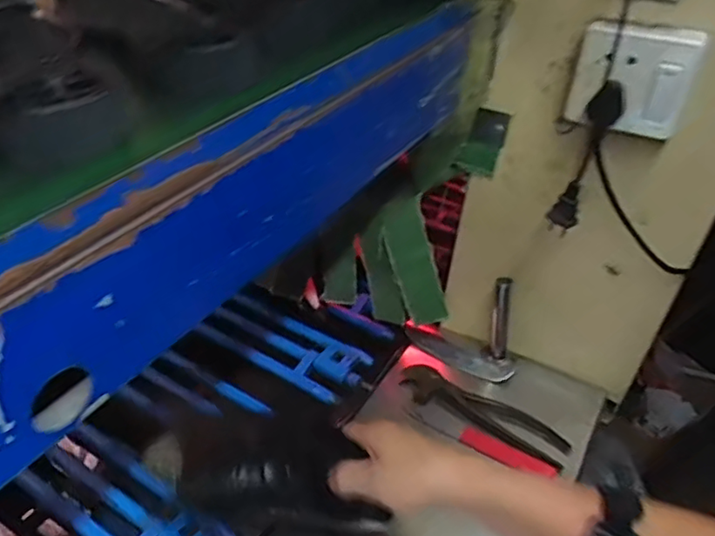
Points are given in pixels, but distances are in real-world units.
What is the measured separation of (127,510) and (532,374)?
0.502m

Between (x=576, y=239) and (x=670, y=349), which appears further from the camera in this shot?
(x=670, y=349)

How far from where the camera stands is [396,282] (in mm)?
726

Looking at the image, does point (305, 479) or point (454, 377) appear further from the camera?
point (454, 377)

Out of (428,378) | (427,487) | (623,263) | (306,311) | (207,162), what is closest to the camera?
(207,162)

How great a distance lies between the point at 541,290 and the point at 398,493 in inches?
14.37

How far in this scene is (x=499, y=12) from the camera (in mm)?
555

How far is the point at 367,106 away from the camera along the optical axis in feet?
1.266

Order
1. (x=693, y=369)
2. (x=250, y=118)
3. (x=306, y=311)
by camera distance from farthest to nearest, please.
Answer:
1. (x=693, y=369)
2. (x=306, y=311)
3. (x=250, y=118)

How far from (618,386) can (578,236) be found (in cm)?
22.4

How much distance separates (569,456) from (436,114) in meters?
0.403

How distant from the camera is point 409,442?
1.548 ft

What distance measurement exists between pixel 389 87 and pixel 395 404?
1.381ft

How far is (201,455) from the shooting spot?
57.0 cm

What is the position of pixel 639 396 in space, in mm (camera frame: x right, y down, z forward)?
(625, 285, 1378)

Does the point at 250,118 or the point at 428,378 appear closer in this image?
the point at 250,118

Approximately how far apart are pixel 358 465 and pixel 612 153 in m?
0.371

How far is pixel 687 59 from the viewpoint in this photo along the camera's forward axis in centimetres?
51.1

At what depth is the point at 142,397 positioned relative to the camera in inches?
28.40

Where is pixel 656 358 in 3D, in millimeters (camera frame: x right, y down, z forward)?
(655, 200, 1365)

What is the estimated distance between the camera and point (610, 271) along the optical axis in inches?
26.33

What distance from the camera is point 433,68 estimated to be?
45.2 centimetres

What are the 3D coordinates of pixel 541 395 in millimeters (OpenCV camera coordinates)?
(218, 152, 731)
